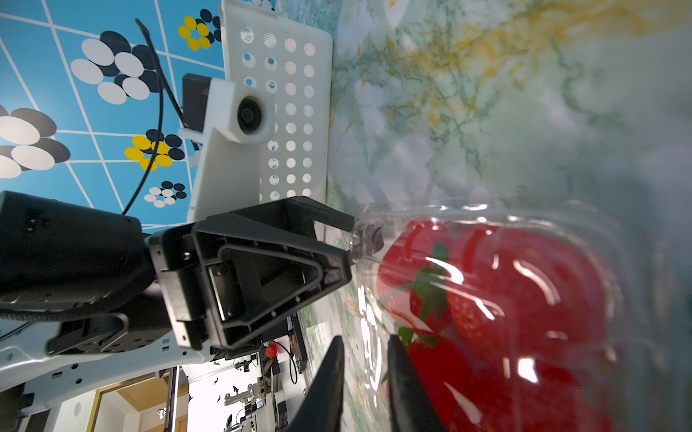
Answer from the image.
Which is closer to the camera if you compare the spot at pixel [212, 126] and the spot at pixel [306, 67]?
the spot at pixel [212, 126]
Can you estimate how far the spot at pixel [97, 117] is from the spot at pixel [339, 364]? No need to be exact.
about 606 millimeters
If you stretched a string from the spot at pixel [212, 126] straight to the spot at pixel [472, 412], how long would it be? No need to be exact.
about 172 millimeters
